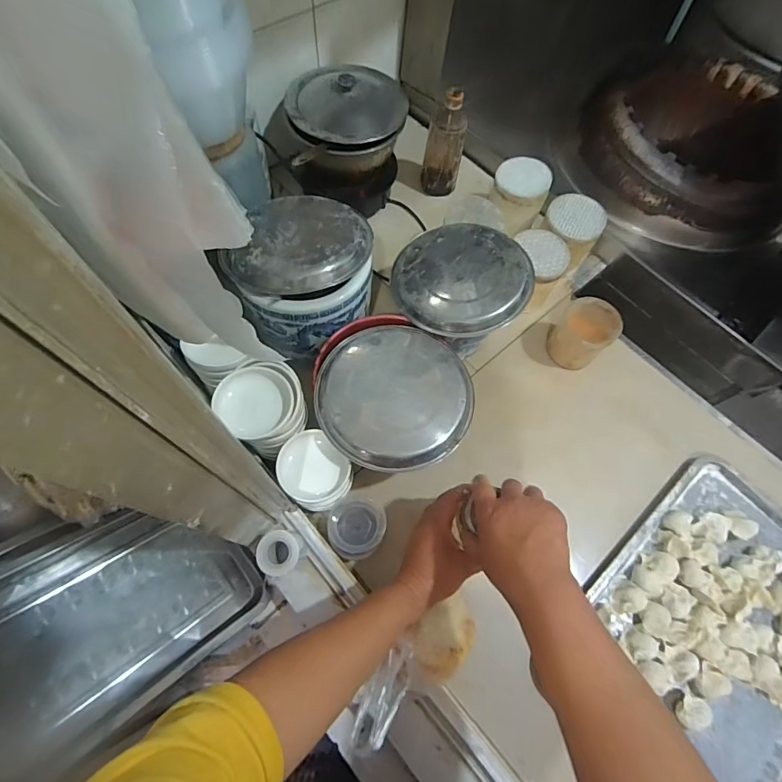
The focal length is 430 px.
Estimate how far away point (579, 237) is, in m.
0.712
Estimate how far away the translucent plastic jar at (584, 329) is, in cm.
69.8
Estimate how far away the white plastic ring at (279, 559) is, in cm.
50.1
